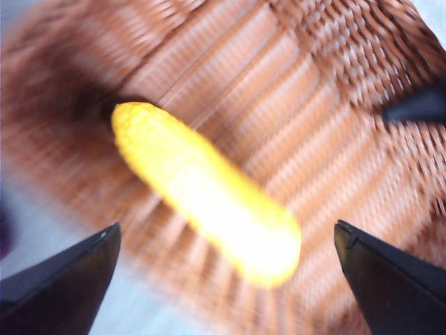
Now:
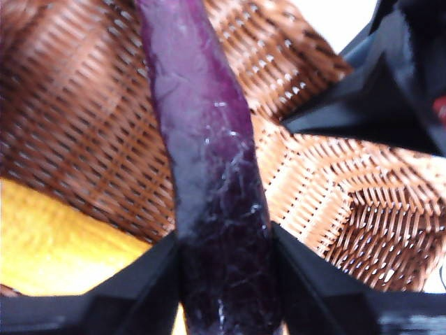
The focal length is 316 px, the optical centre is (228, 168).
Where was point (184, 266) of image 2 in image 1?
on the gripper
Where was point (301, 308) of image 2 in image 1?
on the gripper
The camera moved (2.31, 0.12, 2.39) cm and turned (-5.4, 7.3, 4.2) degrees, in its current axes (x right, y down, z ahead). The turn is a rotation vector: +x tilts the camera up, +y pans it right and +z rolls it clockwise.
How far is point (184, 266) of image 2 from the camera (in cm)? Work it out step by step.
Match in image 1: it moves with the camera, so can't triangulate
Depth ≈ 9.2 cm
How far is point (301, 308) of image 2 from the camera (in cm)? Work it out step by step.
Match in image 1: it moves with the camera, so can't triangulate
Depth ≈ 6.8 cm
